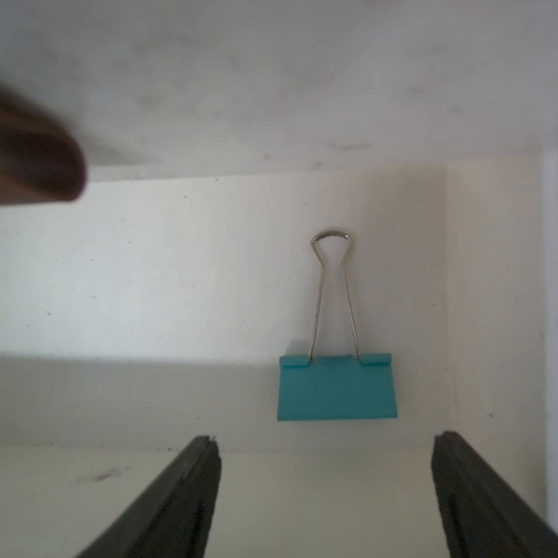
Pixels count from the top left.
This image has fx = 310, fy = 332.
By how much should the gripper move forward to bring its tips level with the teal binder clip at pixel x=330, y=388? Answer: Along the tool axis, the teal binder clip at pixel x=330, y=388 sits beyond the tool tip by 4.0 cm.
